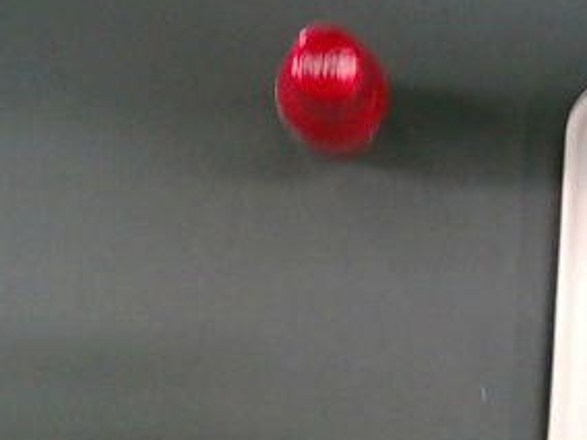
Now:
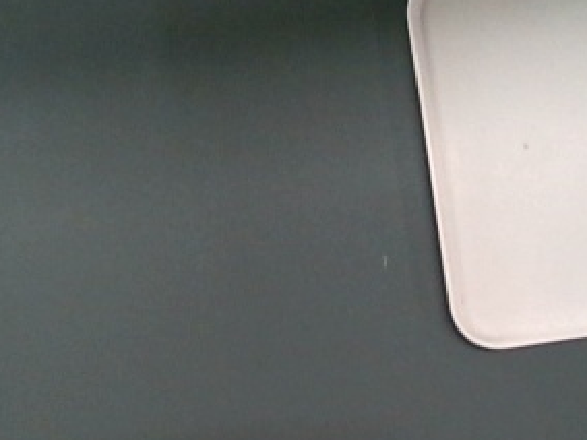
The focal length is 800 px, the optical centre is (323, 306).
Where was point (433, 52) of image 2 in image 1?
[585, 174]
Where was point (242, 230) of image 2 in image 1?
[330, 331]
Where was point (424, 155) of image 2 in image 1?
[551, 287]
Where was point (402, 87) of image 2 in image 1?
[541, 206]
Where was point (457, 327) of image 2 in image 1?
out of view
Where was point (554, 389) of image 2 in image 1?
out of view
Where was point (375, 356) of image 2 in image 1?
out of view
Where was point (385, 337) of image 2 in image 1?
out of view
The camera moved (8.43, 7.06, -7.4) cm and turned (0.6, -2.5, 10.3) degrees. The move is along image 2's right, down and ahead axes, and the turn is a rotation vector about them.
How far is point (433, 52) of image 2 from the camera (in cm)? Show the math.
Match in image 1: (585, 174)
Lens distortion: small
Without the rotation = (585, 174) rotated by (-0.6, 2.5, -10.3) degrees = (596, 132)
Shift in x = 596 − 433 = 163 px
Pixels from centre = 596 − 323 = 273 px
Depth = (focal length × move right − pixels from centre × move ahead) / shift = (800 × 8.43 − 273 × (-7.4)) / 163 = (6744 − (-2020.2)) / 163 = 8764.2 / 163 = 53.8 cm
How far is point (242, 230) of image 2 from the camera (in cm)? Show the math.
Match in image 1: (330, 331)
Lens distortion: small
Without the rotation = (330, 331) rotated by (-0.6, 2.5, -10.3) degrees = (370, 335)
Shift in x = 370 − 242 = 128 px
Pixels from centre = 370 − 323 = 47 px
Depth = (focal length × move right − pixels from centre × move ahead) / shift = (800 × 8.43 − 47 × (-7.4)) / 128 = (6744 − (-347.8)) / 128 = 7091.8 / 128 = 55.4 cm
